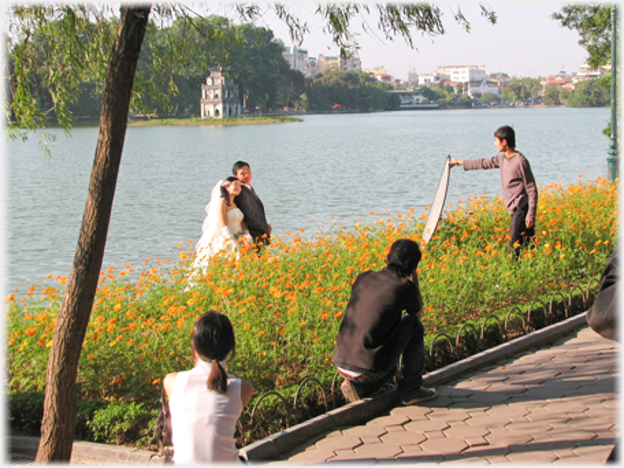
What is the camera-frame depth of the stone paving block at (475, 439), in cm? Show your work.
Edge pixels: (464, 439), (487, 439)
Physical span parallel to the image plane ≈ 13.8 cm
Apparent span = 487 − 464 = 23 px
Focal length ≈ 690 px
Depth = focal length × physical span ÷ apparent span = 690 × 13.8 ÷ 23 = 414.0 cm
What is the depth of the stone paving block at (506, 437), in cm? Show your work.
Edge pixels: (487, 439), (531, 435)
Physical span parallel to the image plane ≈ 25.8 cm
Apparent span = √((531 − 487)² + (439 − 435)²) = 44 px
Depth = focal length × physical span ÷ apparent span = 690 × 25.8 ÷ 44 = 404.6 cm
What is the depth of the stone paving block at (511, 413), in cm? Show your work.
Edge pixels: (486, 413), (530, 411)
Physical span parallel to the image plane ≈ 28.8 cm
Apparent span = √((530 − 486)² + (413 − 411)²) = 44 px
Depth = focal length × physical span ÷ apparent span = 690 × 28.8 ÷ 44 = 451.6 cm
